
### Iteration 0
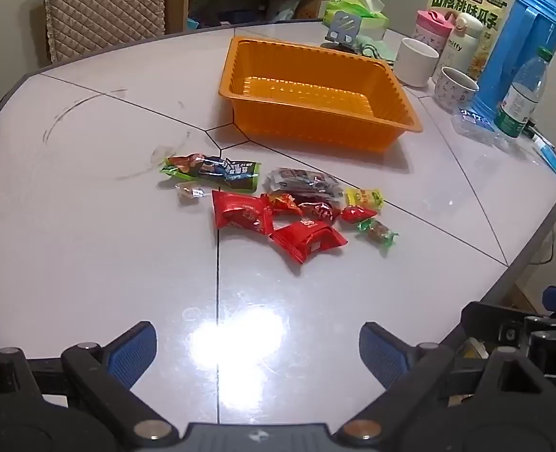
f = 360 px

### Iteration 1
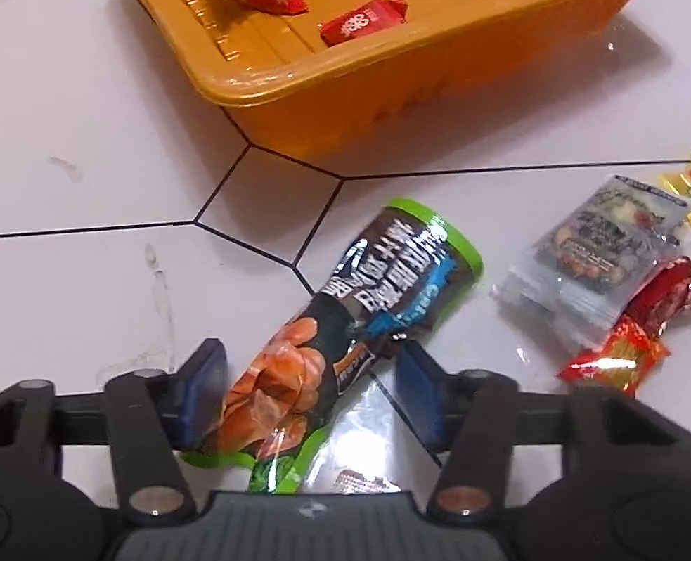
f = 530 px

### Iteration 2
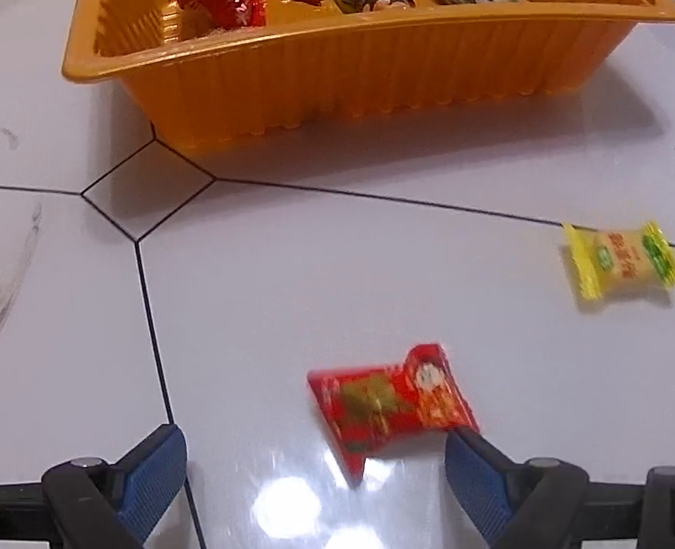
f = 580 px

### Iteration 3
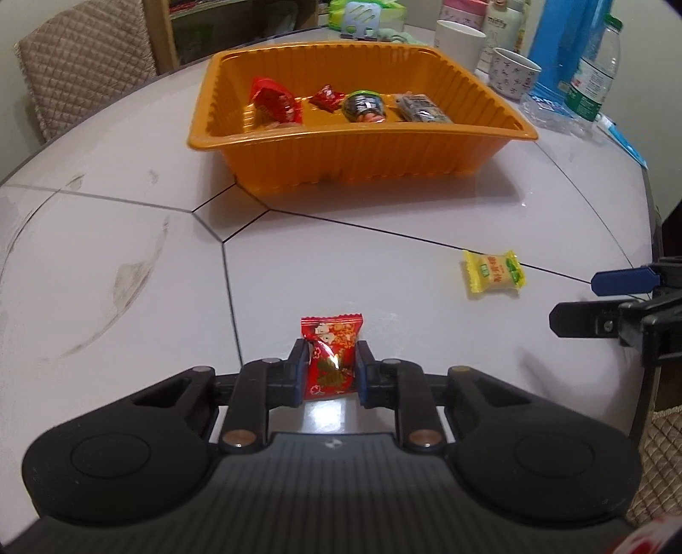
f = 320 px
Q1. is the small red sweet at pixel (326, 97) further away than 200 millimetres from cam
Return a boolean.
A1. true

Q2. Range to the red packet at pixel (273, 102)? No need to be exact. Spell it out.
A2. two hundred eighty-two millimetres

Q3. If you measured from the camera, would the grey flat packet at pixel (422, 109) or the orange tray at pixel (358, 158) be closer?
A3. the orange tray

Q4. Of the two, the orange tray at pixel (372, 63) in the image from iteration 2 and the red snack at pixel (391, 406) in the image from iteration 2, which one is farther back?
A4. the orange tray

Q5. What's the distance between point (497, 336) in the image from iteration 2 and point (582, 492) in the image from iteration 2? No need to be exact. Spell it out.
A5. one hundred fourteen millimetres

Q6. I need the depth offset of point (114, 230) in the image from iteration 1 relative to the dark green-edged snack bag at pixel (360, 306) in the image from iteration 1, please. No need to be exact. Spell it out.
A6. forty-four millimetres

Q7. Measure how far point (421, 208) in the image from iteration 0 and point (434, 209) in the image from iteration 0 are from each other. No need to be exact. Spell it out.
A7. twenty-three millimetres

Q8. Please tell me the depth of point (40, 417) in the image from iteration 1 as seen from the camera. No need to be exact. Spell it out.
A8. seventy-eight millimetres

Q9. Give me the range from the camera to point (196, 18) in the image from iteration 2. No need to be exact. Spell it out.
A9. three hundred twenty-one millimetres

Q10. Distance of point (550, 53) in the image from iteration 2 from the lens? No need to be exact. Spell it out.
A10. two hundred forty-two millimetres

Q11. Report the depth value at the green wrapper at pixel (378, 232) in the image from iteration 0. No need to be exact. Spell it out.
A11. three hundred ninety-four millimetres

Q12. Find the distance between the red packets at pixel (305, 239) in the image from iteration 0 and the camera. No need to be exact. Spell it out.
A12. three hundred fifty-three millimetres

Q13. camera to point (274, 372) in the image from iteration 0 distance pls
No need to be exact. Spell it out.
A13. two hundred ninety-three millimetres

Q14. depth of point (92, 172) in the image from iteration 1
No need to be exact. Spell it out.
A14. two hundred fourteen millimetres

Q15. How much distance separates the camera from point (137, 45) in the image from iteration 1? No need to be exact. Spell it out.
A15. two hundred fifty-four millimetres

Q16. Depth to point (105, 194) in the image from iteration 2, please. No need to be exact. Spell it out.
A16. two hundred forty millimetres

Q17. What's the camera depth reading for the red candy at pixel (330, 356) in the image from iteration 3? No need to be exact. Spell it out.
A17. one hundred fifty-one millimetres

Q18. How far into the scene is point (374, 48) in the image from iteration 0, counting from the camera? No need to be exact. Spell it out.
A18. six hundred ninety-six millimetres

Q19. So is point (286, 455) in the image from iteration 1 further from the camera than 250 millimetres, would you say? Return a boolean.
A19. false

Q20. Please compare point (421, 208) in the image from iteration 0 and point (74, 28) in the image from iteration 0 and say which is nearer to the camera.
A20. point (421, 208) in the image from iteration 0

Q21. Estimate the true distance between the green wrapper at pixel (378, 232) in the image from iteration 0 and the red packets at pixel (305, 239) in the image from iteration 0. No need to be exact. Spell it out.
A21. ninety-six millimetres

